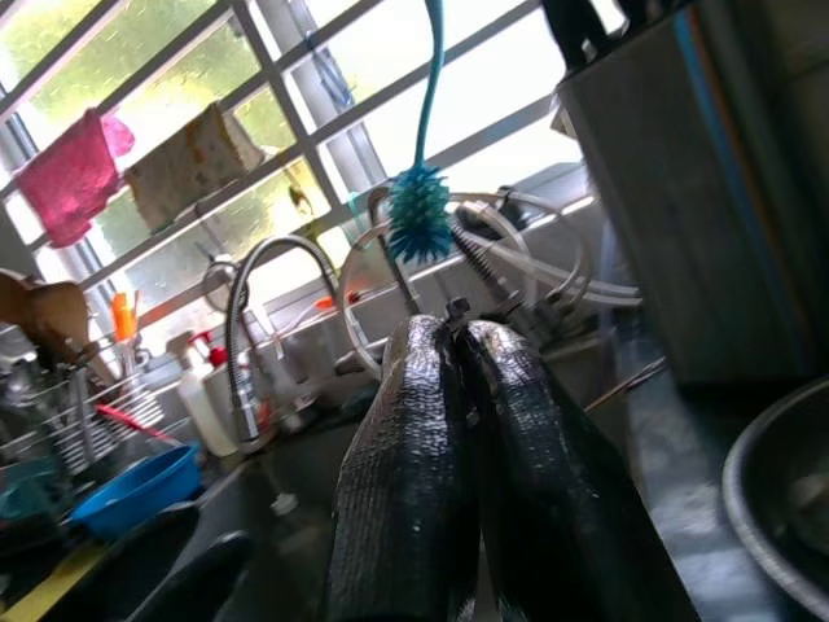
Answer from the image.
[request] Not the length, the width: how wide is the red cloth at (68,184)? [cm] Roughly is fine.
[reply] ~13cm.
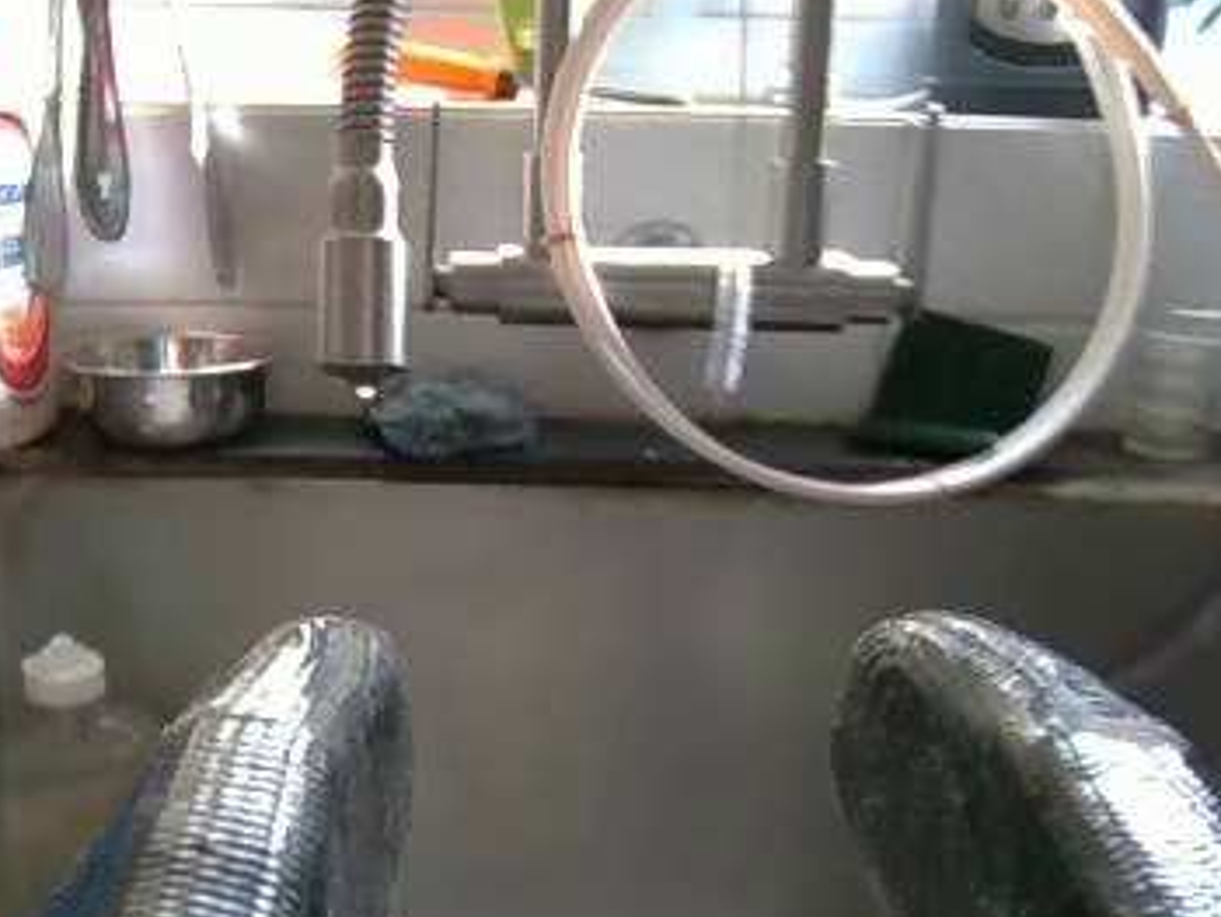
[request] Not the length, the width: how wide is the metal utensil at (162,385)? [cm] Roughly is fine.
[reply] ~7cm.
